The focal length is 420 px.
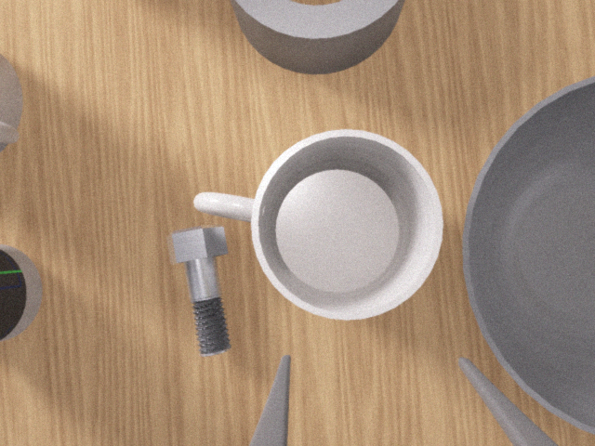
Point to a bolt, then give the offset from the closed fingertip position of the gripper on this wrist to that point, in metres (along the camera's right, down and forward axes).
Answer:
(203, 282), offset (-0.083, -0.014, 0.094)

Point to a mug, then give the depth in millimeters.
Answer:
[341, 223], 265 millimeters

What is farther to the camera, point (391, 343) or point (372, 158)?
point (391, 343)

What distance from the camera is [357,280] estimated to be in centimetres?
26.2

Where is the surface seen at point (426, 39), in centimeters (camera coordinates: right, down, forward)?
(8.3, -11.9, 27.3)

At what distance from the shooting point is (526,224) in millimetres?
260

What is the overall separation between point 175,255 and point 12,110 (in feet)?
0.50

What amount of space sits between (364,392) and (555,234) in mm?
153

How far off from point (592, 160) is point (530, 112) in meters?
0.08

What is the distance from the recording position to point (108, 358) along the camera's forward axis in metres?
0.27

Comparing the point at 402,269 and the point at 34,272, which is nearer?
the point at 402,269

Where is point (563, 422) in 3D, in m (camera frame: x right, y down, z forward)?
(0.162, 0.121, 0.256)

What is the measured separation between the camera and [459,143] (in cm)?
26.8

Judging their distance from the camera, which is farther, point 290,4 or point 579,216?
point 579,216

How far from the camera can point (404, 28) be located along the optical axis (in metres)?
0.27

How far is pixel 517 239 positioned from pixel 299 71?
0.566ft

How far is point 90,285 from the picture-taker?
0.899 ft

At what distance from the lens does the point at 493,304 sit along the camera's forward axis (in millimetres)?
239

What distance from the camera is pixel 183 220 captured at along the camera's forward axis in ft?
0.90
